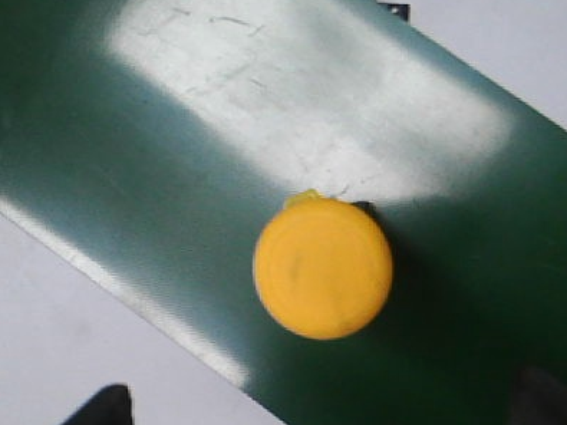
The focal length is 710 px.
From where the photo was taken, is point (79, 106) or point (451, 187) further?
point (79, 106)

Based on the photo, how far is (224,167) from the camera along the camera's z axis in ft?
0.885

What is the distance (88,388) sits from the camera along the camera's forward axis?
0.352m

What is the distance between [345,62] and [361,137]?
1.10 inches

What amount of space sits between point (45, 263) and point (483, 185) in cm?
21.8

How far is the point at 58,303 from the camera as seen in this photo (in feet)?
1.163

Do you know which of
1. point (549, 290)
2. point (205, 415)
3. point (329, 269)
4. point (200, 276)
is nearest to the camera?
point (329, 269)

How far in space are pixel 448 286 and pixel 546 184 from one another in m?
0.050

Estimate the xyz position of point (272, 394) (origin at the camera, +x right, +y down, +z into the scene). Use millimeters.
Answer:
(-4, 69, 266)

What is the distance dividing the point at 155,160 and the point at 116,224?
0.096 ft

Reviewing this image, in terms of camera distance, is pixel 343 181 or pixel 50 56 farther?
pixel 50 56

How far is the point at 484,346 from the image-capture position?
0.253 m

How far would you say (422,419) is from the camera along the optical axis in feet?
0.843

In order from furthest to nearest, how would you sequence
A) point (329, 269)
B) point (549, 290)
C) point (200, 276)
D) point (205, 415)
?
point (205, 415), point (200, 276), point (549, 290), point (329, 269)

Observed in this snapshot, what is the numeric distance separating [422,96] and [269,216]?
72 mm

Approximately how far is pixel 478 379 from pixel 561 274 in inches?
1.90

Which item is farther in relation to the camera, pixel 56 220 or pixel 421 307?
pixel 56 220

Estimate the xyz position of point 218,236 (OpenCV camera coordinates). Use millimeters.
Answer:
(-25, 9, 270)

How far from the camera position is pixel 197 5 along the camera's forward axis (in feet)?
0.894

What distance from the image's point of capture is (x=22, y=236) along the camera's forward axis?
14.08 inches

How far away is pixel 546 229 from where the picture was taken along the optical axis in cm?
25.0

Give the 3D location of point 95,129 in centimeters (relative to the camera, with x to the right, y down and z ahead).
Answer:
(-7.2, -3.2, 27.9)

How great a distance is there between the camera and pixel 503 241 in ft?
0.829
